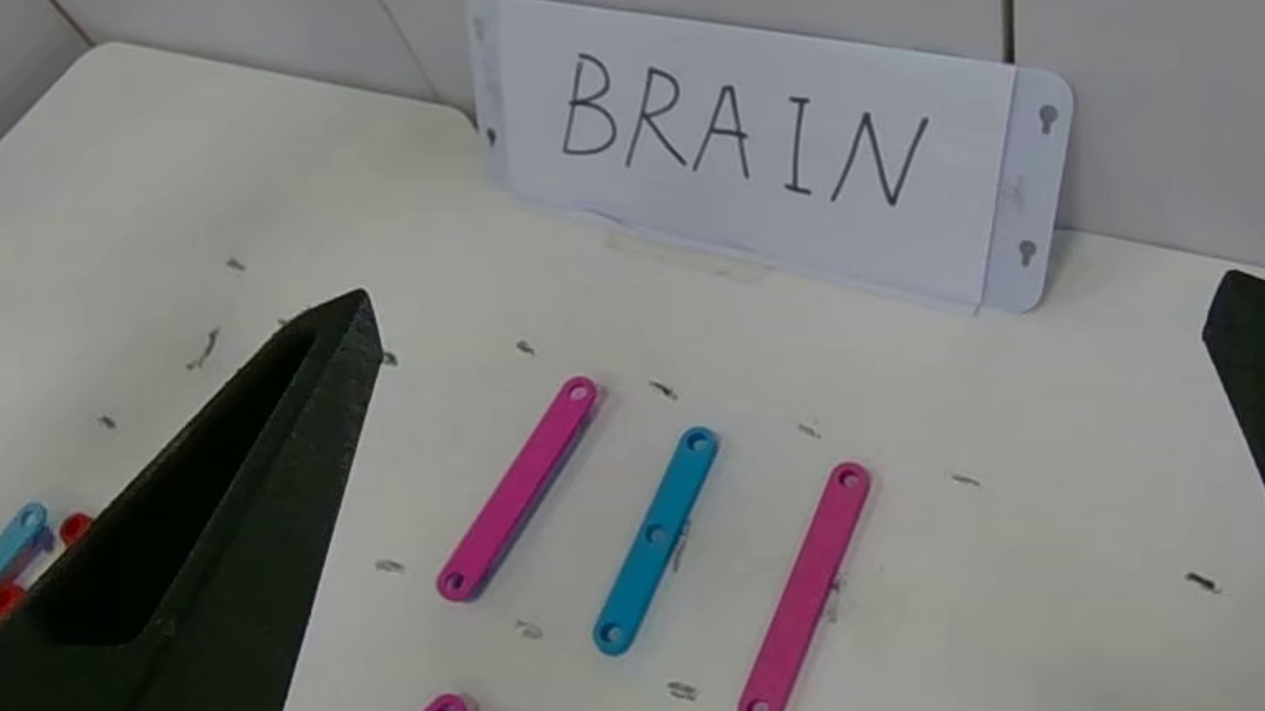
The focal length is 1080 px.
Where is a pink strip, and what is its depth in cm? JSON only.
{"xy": [764, 696], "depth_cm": 45.4}
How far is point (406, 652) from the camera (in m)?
0.52
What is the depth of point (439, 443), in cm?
57.9
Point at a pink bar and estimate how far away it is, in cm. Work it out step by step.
Location: (537, 464)
Opposite edges: (449, 599), (590, 382)
Size in pixels = sqrt((590 - 449)^2 + (599 - 382)^2) = 259 px
Physical size ≈ 13.1 cm
Depth = focal length * physical size / size in pixels = 1080 * 13.1 / 259 = 54.6 cm
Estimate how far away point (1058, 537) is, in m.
0.47
